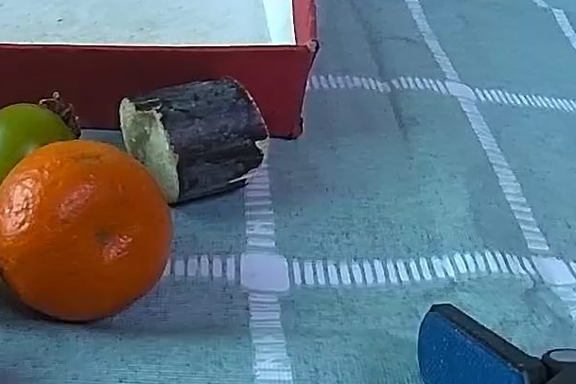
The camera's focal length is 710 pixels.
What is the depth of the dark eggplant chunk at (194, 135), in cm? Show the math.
True size ≈ 3.4 cm
Endpoints: (181, 85), (210, 196)
Size in pixels = √((210 - 181)² + (196 - 85)²) = 115 px
Distance from the camera = focal length × true size / size in pixels = 710 × 3.4 / 115 = 21.0 cm
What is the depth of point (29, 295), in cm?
16.2
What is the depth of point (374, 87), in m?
0.282
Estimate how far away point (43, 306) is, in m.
0.164
